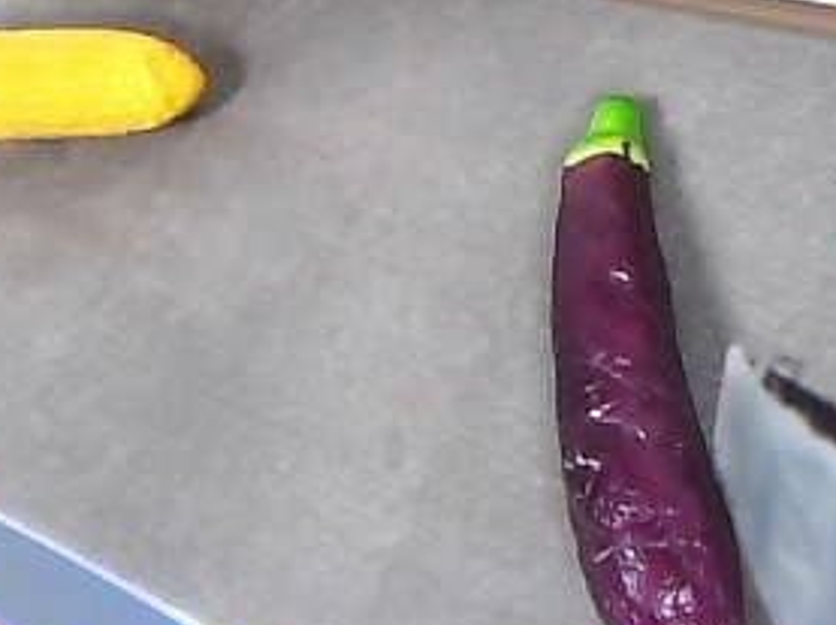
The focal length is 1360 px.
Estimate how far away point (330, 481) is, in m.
0.431
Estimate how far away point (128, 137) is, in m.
0.525
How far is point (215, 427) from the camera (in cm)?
45.6
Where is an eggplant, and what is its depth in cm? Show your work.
Pixel: (647, 505)
Opposite edges: (557, 406), (684, 378)
Size in pixels = sqrt((684 - 557)^2 + (406 - 378)^2) = 130 px
Actual size: about 3.4 cm
Depth = focal length * actual size / size in pixels = 1360 * 3.4 / 130 = 35.6 cm
